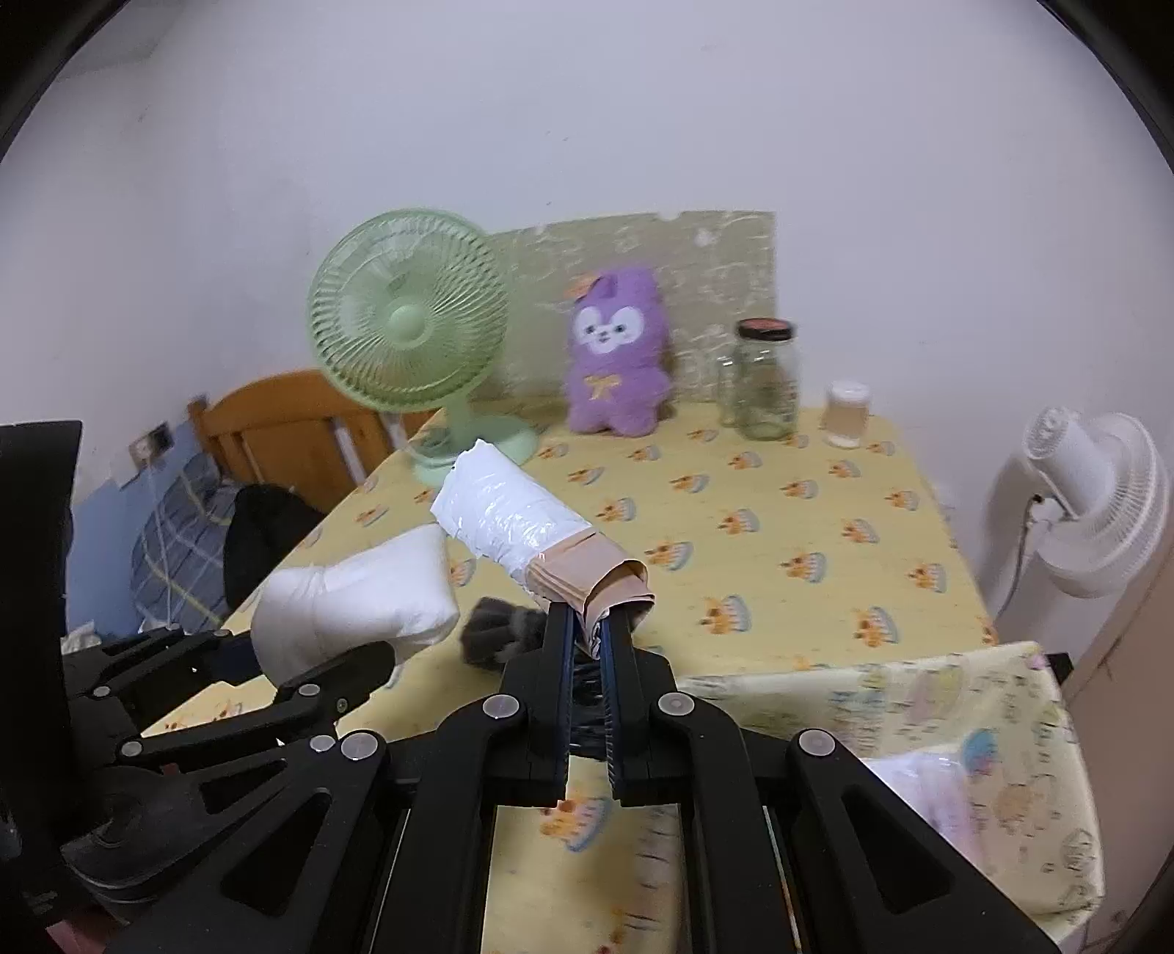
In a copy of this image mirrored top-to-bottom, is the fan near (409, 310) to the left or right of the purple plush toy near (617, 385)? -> Left
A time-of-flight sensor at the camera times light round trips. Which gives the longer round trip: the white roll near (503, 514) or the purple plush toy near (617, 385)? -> The purple plush toy
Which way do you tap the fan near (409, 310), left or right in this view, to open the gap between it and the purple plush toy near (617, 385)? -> Left
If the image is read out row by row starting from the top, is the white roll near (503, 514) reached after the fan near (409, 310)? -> Yes
